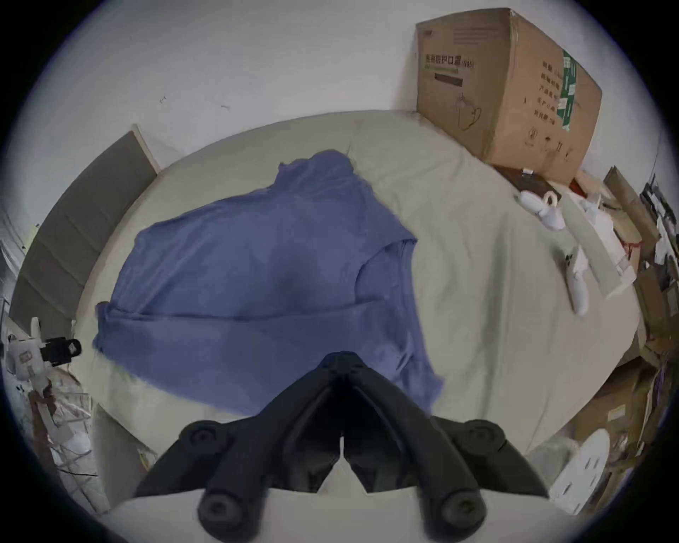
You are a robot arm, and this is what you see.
Input: Please report the distance between the lens and the point at (385, 173). I need it in meters.
Output: It's roughly 0.37 m from the lens.
Input: How far from the camera would you say the point at (320, 153) is (meters)?
Output: Looks like 0.42 m.
Input: I need the actual distance from the point at (186, 212) to the point at (229, 337), not the on-screen one. I need it in meters.
Output: It's about 0.39 m.
Input: Let me know the depth of the point at (228, 157). I need it in meters.
Output: I'd estimate 0.56 m.
Input: Range to the point at (464, 287) (meters)?
Output: About 0.22 m from the camera.
Input: is the point at (465, 300) closer than 0.1 m to the camera
Write 1 for yes and 0 for no.
Output: 0
Input: Straight-line distance, the point at (228, 157) to the point at (464, 287) (meters)?
Output: Straight line: 0.76 m.
